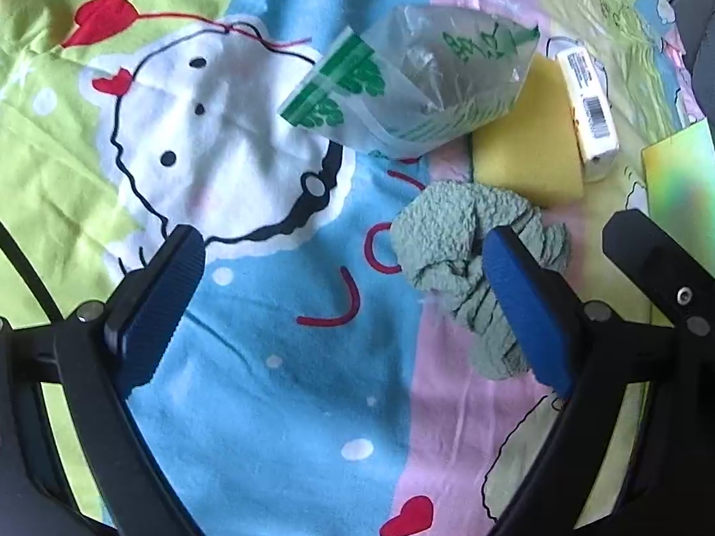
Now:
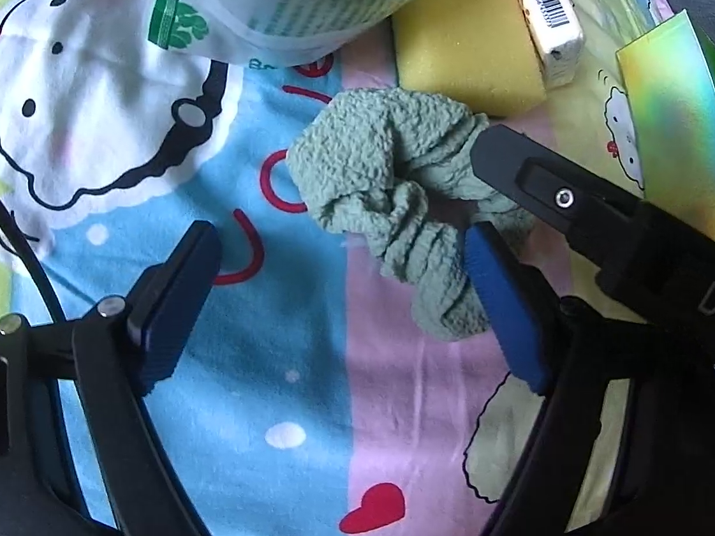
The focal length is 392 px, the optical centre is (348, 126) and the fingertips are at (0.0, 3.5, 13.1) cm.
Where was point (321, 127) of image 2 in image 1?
[419, 207]
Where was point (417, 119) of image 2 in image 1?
[494, 209]
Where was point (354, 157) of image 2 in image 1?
[447, 234]
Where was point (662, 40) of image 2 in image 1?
[683, 141]
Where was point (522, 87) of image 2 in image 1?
[567, 186]
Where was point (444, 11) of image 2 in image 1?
[517, 120]
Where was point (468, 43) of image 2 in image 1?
[533, 149]
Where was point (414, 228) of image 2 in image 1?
[484, 290]
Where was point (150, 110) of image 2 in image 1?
[283, 178]
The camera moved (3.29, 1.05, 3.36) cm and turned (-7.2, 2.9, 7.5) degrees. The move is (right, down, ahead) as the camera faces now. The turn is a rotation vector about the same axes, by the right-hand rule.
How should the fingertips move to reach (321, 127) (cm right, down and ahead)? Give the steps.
In image 1: (419, 207)
Lens distortion: small
Corrected for the turn = (419, 207) rotated by (7.2, -2.9, -7.5) degrees = (404, 148)
Shift in x = 404 − 321 = 83 px
Pixels from centre = 404 − 348 = 56 px
Depth = (focal length × move right − pixels from centre × move ahead) ÷ shift = (392 × 3.29 − 56 × 3.36) ÷ 83 = (1289.68 − 188.16) ÷ 83 = 1101.52 ÷ 83 = 13.3 cm
Right of the camera = (x − centre x) × depth ÷ focal length = (321 − 348) × 13.3 ÷ 392 = -0.9 cm
Down from the camera = (y − centre y) × depth ÷ focal length = (127 − 126) × 13.3 ÷ 392 = 0.0 cm
Offset = (right, down, depth) − fingertips = (-0.9, 0.0, 13.3) − (0.0, 3.5, 13.1) = (-0.9, -3.5, 0.2) cm
Would closing now pinch that exact spot? no
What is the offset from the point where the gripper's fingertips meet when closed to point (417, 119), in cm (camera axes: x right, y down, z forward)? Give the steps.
In image 1: (494, 209)
Lens distortion: too large to triangulate
Depth ≈ 12.4 cm
Right of the camera = (x − centre x) × depth ÷ focal length = (417 − 348) × 12.4 ÷ 392 = 2.2 cm
Down from the camera = (y − centre y) × depth ÷ focal length = (119 − 126) × 12.4 ÷ 392 = -0.2 cm
Offset = (right, down, depth) − fingertips = (2.2, -0.2, 12.4) − (0.0, 3.5, 13.1) = (2.2, -3.7, -0.7) cm
Would closing now pinch that exact spot? no
